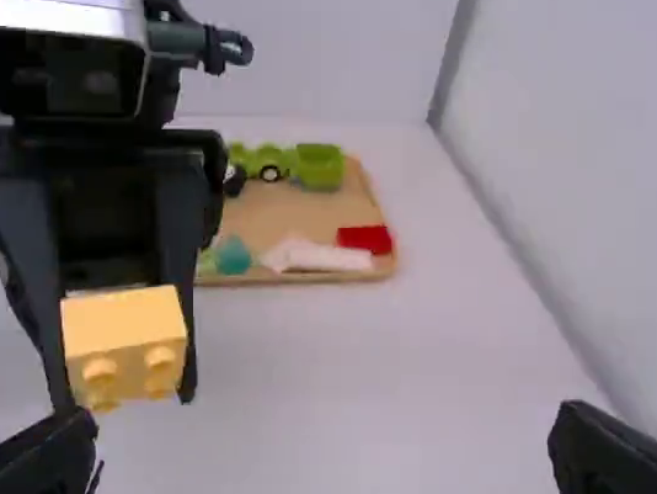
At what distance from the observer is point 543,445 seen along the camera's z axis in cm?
41.6

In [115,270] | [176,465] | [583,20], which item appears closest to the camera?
[115,270]

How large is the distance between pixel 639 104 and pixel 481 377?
320 mm

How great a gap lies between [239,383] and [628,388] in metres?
0.38

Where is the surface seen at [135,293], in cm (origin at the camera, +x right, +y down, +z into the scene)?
(-5.4, 1.3, 13.3)

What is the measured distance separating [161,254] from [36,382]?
34.2cm

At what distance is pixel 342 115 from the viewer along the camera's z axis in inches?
32.08

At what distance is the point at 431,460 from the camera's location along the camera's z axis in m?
0.40

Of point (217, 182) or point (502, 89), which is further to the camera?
point (502, 89)

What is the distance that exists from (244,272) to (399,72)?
1.624ft

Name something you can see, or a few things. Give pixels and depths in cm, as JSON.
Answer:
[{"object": "studs", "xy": [163, 360], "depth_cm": 12.6}]

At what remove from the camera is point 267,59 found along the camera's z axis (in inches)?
30.70

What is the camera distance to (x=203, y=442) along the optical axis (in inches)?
15.31

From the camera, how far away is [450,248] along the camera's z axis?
0.59 m

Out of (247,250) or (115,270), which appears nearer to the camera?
(115,270)

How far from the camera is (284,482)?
1.222 ft

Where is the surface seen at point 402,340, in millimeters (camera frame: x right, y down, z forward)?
(74, 94, 484)

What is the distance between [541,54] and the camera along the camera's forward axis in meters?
0.64
